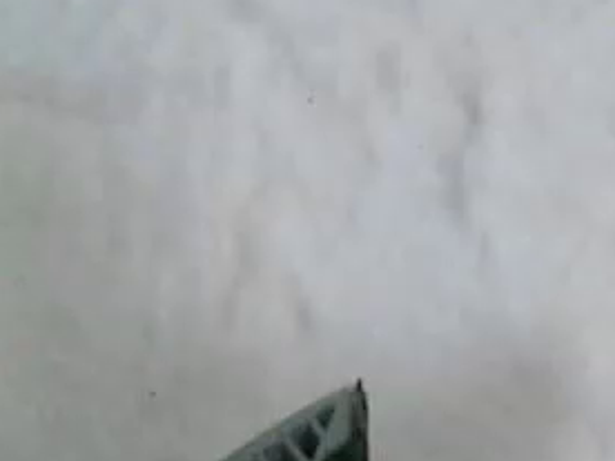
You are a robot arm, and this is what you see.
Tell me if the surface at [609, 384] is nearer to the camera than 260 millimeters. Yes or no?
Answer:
Yes.
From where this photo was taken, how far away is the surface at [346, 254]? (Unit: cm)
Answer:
~17.8 centimeters.
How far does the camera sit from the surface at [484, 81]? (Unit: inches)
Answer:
~6.9 inches.
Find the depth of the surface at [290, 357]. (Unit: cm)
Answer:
~17.7 centimeters.
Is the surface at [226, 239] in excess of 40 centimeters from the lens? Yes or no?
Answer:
No.
